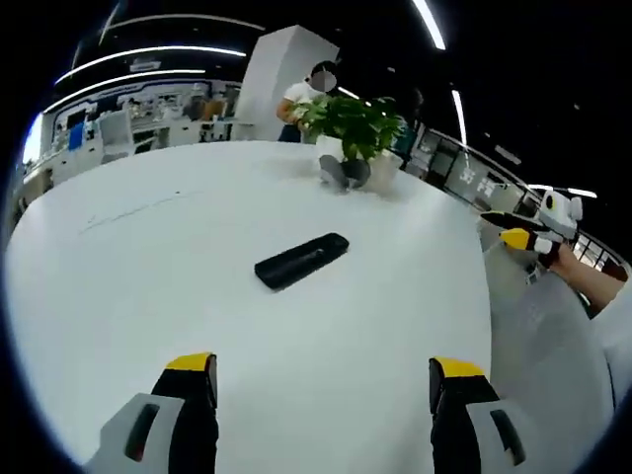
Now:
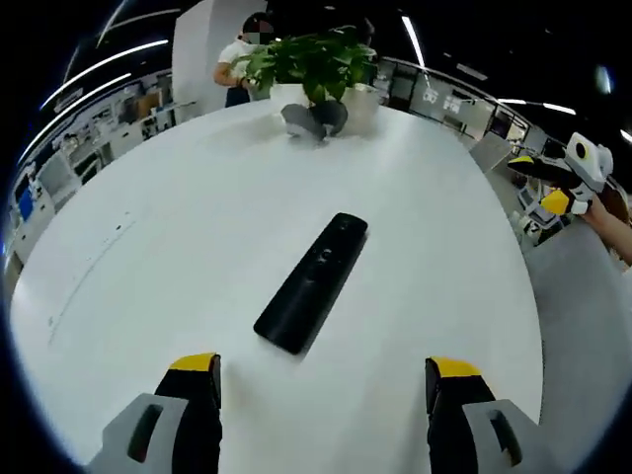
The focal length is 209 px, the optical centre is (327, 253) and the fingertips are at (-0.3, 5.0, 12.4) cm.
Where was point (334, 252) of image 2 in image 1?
[323, 251]
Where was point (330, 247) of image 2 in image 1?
[322, 248]
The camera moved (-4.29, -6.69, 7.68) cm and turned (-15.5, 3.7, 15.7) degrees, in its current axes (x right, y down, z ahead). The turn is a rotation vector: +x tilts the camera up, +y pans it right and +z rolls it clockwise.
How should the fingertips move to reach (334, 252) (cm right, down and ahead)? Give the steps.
In image 1: (323, 251)
Lens distortion: small
Without the rotation = (323, 251) rotated by (15.5, -3.7, -15.7) degrees = (301, 197)
Shift in y = 197 - 252 = -55 px
Pixels from centre = 197 - 253 = -56 px
Depth = (focal length · move down - pixels from centre · move ahead) / shift = (209 · (-6.69) - (-56) · 7.68) / (-55) = (-1398.21 - (-430.08)) / (-55) = -968.13 / (-55) = 17.6 cm
Right of the camera = (x - centre x) · depth / focal length = (334 - 327) · 17.6 / 209 = 0.6 cm
Down from the camera = (y - centre y) · depth / focal length = (252 - 253) · 17.6 / 209 = -0.1 cm
From the fingertips = (right, down, depth) - fingertips = (0.6, -0.1, 17.6) - (-0.3, 5.0, 12.4) = (0.9, -5.1, 5.2) cm
Would the fingertips close on that exact spot? no
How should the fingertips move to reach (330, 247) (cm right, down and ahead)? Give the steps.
In image 1: (322, 248)
Lens distortion: small
Without the rotation = (322, 248) rotated by (15.5, -3.7, -15.7) degrees = (299, 194)
Shift in y = 194 - 247 = -53 px
Pixels from centre = 194 - 253 = -59 px
Depth = (focal length · move down - pixels from centre · move ahead) / shift = (209 · (-6.69) - (-59) · 7.68) / (-53) = (-1398.21 - (-453.12)) / (-53) = -945.09 / (-53) = 17.8 cm
Right of the camera = (x - centre x) · depth / focal length = (330 - 327) · 17.8 / 209 = 0.3 cm
Down from the camera = (y - centre y) · depth / focal length = (247 - 253) · 17.8 / 209 = -0.5 cm
From the fingertips = (right, down, depth) - fingertips = (0.3, -0.5, 17.8) - (-0.3, 5.0, 12.4) = (0.6, -5.5, 5.4) cm
Would the fingertips close on that exact spot? no
